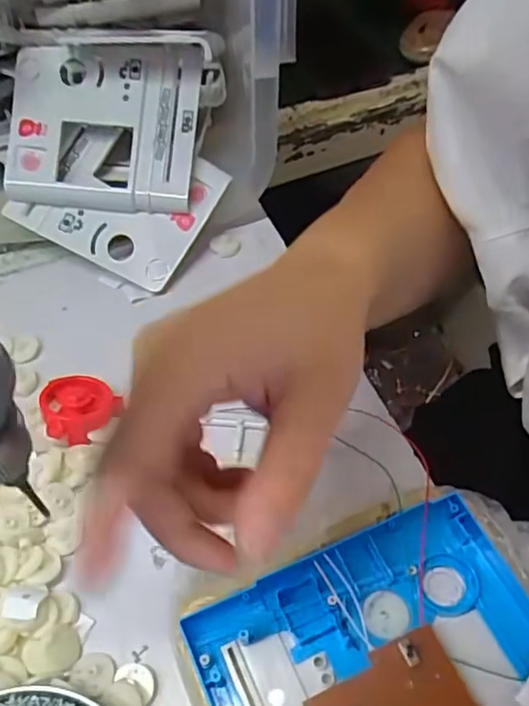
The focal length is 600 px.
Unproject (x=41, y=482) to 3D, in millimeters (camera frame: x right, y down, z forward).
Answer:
(-141, 82, 368)

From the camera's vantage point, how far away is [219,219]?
509mm

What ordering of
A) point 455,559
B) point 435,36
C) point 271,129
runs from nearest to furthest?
point 455,559 → point 271,129 → point 435,36

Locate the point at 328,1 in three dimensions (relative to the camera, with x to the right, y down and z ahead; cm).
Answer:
(7.4, -40.7, 75.8)

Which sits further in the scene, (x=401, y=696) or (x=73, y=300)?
(x=73, y=300)

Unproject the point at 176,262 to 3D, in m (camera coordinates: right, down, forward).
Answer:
(-0.071, -0.070, 0.485)

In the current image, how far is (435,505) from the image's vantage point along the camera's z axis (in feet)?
1.035

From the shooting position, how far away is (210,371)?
0.194 m

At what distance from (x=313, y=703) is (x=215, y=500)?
123 mm

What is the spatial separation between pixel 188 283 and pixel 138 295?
4.1 centimetres

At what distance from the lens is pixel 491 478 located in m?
0.485

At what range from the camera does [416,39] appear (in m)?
0.657

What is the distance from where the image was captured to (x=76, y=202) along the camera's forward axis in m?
0.482

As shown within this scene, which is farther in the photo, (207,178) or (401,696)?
(207,178)

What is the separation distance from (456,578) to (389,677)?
6.4 centimetres

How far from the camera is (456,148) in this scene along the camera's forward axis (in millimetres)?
304

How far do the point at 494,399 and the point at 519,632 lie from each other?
249 mm

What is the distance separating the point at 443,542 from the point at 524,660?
6.5 centimetres

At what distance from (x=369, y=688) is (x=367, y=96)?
1.722ft

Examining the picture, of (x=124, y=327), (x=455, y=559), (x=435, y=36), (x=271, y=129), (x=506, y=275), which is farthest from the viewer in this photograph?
(x=435, y=36)

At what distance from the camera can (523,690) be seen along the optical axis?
0.264 m

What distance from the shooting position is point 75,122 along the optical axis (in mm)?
481

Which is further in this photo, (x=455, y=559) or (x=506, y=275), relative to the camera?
(x=506, y=275)
